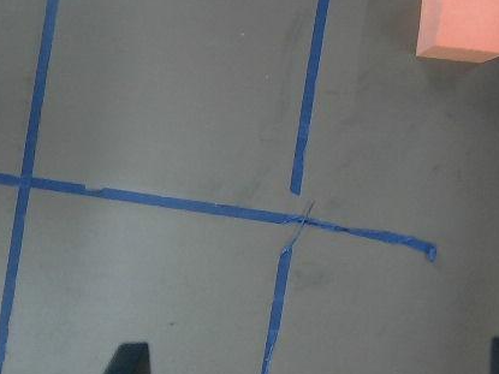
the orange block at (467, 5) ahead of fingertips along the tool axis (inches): 12
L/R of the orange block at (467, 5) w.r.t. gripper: right
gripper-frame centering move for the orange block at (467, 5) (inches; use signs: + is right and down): 5, -6
